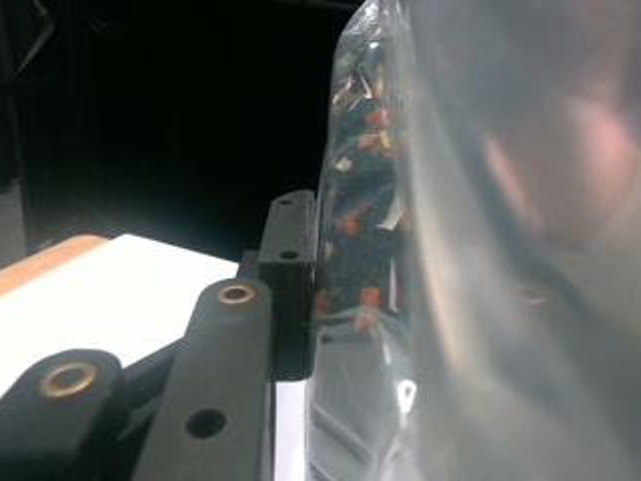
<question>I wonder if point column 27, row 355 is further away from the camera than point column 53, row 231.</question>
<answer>no</answer>
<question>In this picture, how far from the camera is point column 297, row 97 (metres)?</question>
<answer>roughly 1.2 meters</answer>
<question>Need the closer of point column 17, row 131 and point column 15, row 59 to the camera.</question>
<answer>point column 17, row 131</answer>
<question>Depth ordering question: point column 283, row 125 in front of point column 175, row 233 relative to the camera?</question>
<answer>yes</answer>
